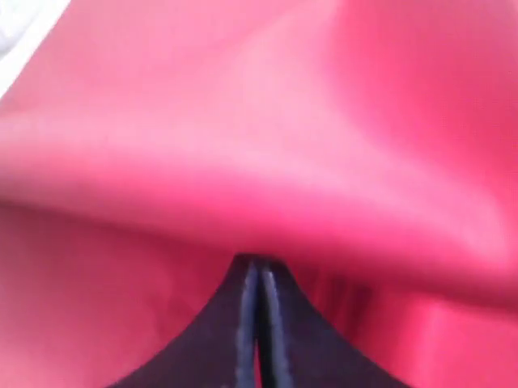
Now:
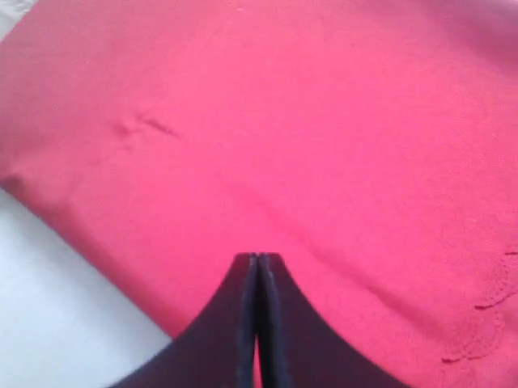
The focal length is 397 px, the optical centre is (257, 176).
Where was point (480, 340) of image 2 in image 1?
out of view
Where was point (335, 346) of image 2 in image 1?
on the gripper
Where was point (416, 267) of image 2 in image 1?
out of view
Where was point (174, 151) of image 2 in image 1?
hidden
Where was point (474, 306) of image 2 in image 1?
out of view
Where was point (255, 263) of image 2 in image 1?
on the gripper
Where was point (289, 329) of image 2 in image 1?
on the gripper
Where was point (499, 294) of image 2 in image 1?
out of view
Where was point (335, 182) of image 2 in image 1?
out of view
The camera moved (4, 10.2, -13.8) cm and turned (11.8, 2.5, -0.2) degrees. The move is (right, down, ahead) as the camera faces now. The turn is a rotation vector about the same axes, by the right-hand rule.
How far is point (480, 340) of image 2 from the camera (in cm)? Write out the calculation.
Match in image 1: out of view, so can't triangulate
Depth by eye: about 22.3 cm
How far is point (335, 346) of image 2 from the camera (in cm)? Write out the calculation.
Match in image 1: it moves with the camera, so can't triangulate
Depth by eye: about 7.1 cm
